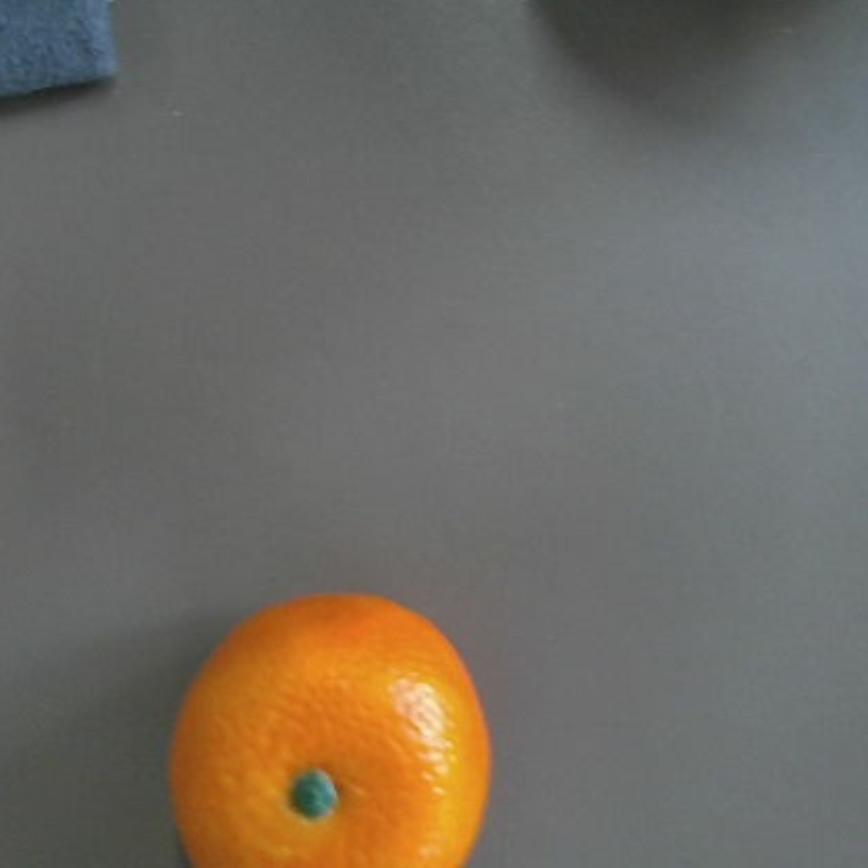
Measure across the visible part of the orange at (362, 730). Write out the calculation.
True size ≈ 6.9 cm
Endpoints: (175, 730), (486, 730)
Apparent size = 486 - 175 = 311 px
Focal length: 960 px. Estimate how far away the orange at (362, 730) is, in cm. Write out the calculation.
Depth = focal length · true size / apparent size = 960 · 6.9 / 311 = 21.3 cm
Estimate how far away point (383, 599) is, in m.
0.23
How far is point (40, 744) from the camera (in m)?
0.25
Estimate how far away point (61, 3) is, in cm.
26.2
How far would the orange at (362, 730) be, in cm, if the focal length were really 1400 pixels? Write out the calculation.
Depth = focal length · true size / apparent size = 1400 · 6.9 / 311 = 31.1 cm
